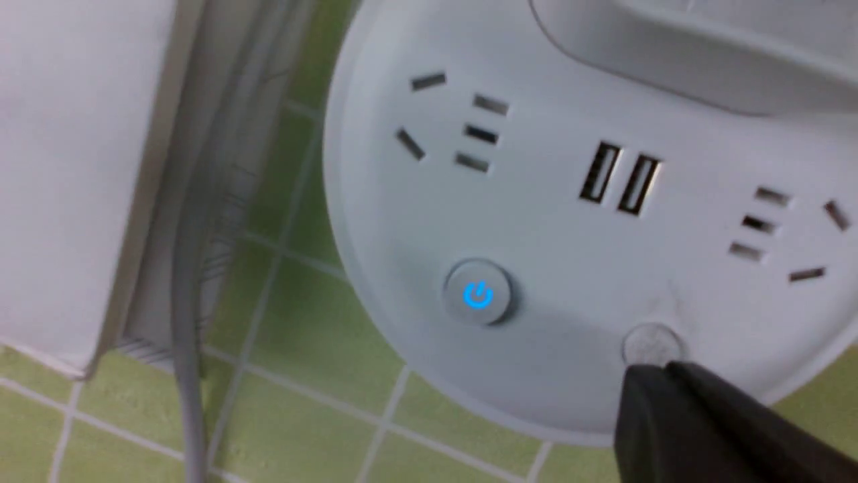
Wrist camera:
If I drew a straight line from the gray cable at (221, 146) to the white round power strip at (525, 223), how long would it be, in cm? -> 8.5 cm
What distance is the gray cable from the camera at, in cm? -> 16.3 cm
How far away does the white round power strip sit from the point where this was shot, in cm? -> 13.8 cm
